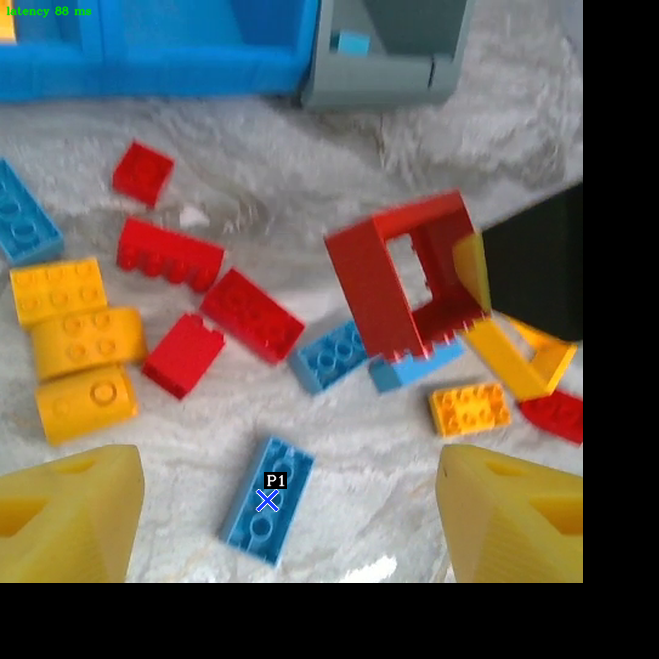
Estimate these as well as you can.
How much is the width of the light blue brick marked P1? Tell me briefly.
3.4 cm
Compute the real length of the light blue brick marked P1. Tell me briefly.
Somewhere around 6.2 cm.
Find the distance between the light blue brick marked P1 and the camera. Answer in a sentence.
Its depth is about 27.4 cm.
